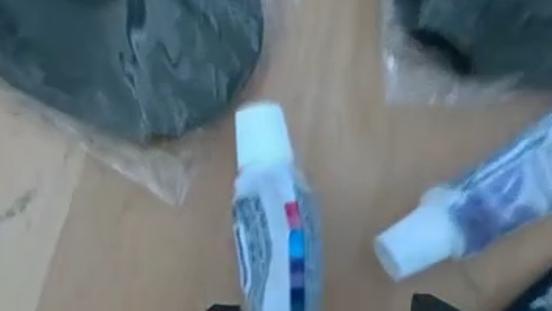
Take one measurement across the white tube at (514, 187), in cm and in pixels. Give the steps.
Actual span ≈ 2.4 cm
Edges: (498, 153), (532, 222)
Apparent span = √((532 − 498)² + (222 − 153)²) = 77 px
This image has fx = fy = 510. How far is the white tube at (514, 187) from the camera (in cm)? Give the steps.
Depth = focal length × actual span / apparent span = 510 × 2.4 / 77 = 15.9 cm
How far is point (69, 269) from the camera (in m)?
0.157
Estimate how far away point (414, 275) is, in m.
0.167
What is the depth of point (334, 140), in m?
0.170
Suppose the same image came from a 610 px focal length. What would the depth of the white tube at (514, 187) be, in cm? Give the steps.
Depth = focal length × actual span / apparent span = 610 × 2.4 / 77 = 19.0 cm
